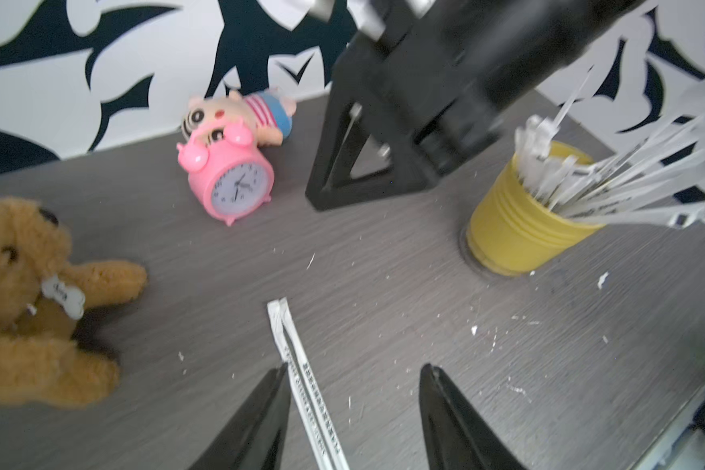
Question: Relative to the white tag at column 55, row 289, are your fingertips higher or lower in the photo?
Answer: lower

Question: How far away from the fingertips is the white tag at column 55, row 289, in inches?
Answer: 12.1

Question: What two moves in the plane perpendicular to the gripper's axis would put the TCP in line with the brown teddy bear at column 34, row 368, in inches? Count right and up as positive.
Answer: -8.9, -3.2

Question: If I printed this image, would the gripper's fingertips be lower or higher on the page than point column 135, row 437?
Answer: higher

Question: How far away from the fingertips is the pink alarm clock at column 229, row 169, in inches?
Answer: 12.6

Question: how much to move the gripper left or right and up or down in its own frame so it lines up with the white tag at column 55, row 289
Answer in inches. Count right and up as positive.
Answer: -10.6, -2.7

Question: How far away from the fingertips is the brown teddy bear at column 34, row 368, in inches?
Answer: 9.8

